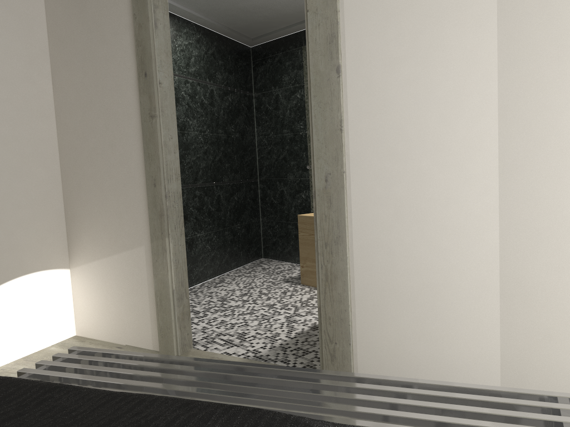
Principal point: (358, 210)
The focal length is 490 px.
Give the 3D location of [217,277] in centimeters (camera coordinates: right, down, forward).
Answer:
(-161, 77, 556)

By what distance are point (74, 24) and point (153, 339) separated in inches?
88.9

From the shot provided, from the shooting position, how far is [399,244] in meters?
2.50

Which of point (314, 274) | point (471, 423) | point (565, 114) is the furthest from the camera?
point (314, 274)

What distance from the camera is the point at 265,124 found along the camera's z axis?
6297mm

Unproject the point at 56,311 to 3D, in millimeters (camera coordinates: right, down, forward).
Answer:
(-2219, 750, 3579)

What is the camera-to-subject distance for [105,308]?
3.55 metres

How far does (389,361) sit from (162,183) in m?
1.82

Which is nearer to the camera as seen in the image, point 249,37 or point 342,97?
point 342,97

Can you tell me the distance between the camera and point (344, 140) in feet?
8.29

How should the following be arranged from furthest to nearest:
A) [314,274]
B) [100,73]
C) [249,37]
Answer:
[249,37], [314,274], [100,73]

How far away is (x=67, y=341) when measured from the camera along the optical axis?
3604mm

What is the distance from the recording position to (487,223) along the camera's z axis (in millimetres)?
2358

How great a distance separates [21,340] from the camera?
3323 millimetres

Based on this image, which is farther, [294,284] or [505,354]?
[294,284]

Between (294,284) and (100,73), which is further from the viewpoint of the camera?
(294,284)

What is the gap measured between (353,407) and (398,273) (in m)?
1.19

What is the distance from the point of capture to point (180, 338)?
10.7 feet

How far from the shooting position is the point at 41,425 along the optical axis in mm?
892

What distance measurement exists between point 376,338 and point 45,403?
5.87 ft

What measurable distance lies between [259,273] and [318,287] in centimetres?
315

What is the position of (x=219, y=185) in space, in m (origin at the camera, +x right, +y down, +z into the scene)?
(-1.61, -0.28, 5.62)

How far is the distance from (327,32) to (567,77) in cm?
118
